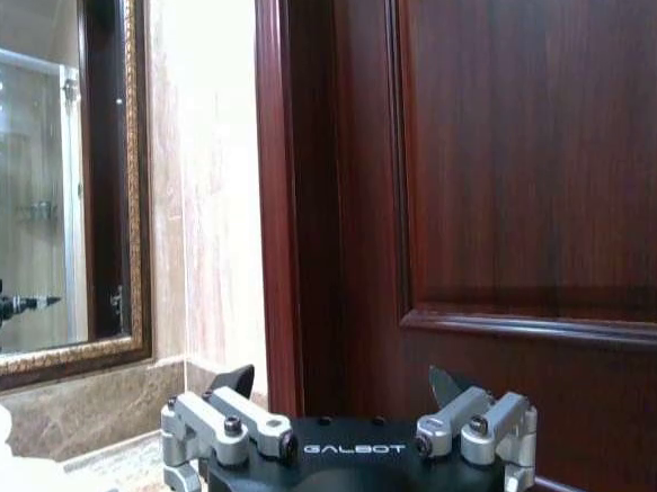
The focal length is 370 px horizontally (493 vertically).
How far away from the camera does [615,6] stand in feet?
1.214

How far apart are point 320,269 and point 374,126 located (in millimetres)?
197

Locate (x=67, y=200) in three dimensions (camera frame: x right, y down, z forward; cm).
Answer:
(-139.8, -18.0, 193.1)

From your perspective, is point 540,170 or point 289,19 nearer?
point 540,170

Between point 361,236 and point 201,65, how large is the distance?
1.754ft

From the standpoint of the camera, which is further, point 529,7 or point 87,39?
point 87,39

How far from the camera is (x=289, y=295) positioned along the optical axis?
58.7 centimetres

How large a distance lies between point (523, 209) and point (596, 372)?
5.85 inches

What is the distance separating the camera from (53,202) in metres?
2.037

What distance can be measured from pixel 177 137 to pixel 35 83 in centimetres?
173.5

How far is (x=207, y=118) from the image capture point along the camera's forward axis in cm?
83.9

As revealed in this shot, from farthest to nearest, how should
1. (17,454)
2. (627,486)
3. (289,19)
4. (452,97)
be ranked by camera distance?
(17,454) → (289,19) → (452,97) → (627,486)

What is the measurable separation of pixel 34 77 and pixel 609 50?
2601 millimetres

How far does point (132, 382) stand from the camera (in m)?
0.813

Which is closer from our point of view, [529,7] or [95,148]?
[529,7]

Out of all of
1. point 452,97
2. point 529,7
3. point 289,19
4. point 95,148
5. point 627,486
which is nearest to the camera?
point 627,486

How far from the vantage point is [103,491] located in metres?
0.551

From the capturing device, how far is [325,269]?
62.6cm

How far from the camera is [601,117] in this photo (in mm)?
378

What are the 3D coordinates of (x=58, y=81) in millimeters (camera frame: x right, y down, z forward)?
(-1562, -711, 2098)

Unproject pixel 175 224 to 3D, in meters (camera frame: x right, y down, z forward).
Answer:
(-0.386, -0.040, 0.915)

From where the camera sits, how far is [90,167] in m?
1.646

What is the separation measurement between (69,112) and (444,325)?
7.225 ft
